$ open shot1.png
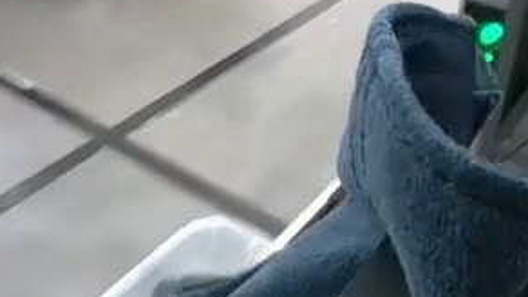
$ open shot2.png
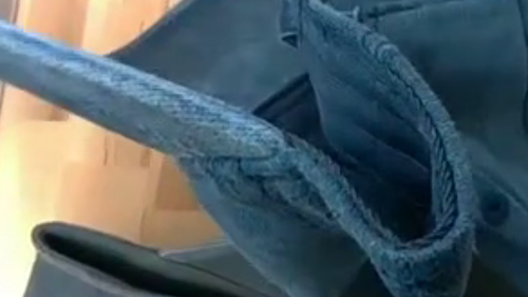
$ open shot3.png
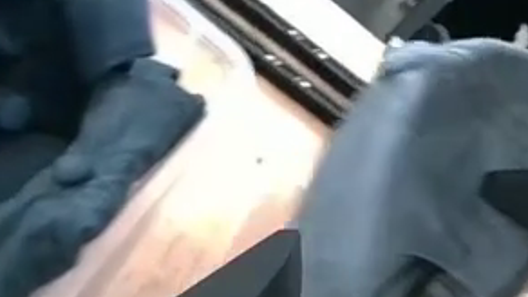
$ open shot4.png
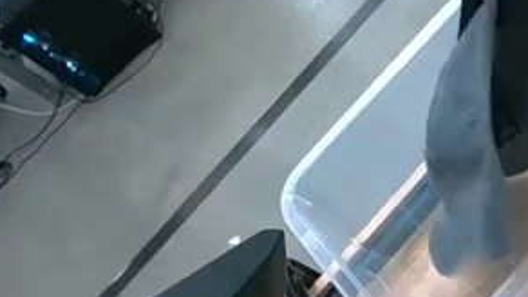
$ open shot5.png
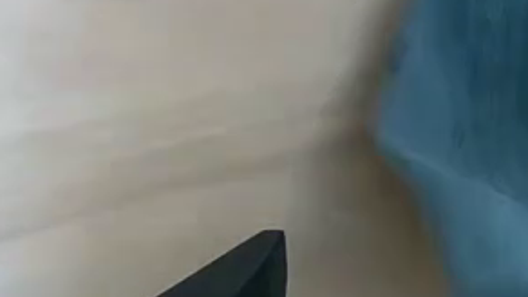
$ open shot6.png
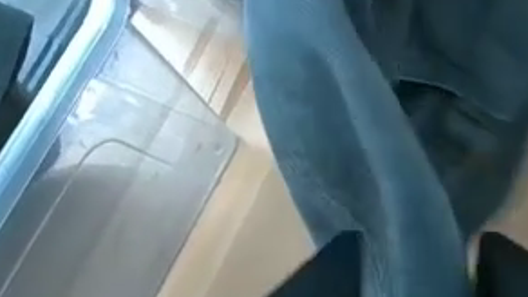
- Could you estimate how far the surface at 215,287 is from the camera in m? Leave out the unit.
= 0.34
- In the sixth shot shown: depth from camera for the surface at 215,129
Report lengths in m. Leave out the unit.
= 0.36
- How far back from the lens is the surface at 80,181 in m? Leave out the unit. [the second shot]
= 0.33
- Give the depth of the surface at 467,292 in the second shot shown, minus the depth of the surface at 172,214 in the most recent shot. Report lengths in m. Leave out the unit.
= -0.29
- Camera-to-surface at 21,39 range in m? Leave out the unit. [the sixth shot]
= 0.29
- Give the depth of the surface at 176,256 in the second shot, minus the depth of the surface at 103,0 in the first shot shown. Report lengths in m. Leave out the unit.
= -2.74
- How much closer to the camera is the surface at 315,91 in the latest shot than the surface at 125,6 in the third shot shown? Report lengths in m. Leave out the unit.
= 0.17
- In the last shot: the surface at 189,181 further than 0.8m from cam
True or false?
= false
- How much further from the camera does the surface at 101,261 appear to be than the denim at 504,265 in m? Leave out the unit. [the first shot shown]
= 1.68
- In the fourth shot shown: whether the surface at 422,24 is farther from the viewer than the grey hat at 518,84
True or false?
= true
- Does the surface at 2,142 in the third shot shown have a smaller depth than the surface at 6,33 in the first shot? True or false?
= true
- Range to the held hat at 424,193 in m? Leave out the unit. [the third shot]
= 0.23
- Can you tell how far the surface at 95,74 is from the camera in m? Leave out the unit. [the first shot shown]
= 2.50
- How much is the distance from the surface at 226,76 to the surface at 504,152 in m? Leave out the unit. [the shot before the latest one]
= 0.08
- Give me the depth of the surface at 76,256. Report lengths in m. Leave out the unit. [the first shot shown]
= 1.78
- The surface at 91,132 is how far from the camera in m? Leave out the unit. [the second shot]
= 0.33
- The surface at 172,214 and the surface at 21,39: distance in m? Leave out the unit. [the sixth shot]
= 0.13
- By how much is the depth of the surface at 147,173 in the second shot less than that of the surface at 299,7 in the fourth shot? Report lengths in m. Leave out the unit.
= 1.98
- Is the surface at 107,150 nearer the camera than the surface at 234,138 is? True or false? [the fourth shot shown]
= false
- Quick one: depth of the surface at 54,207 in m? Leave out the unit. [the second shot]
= 0.33
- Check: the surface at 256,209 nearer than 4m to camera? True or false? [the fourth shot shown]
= true
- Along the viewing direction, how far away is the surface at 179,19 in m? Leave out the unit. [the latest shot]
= 0.43
